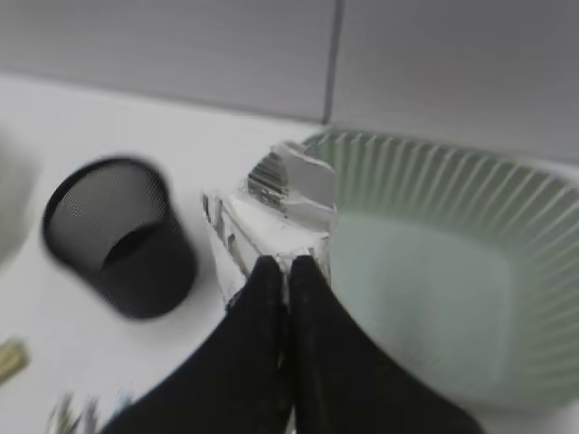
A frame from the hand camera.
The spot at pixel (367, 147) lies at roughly 12.7 in from the camera.
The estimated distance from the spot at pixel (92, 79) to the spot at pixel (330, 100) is 9.5 in.
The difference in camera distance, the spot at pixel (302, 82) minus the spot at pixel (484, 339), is 3.0 in.
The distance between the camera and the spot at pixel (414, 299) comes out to 13.1 in.
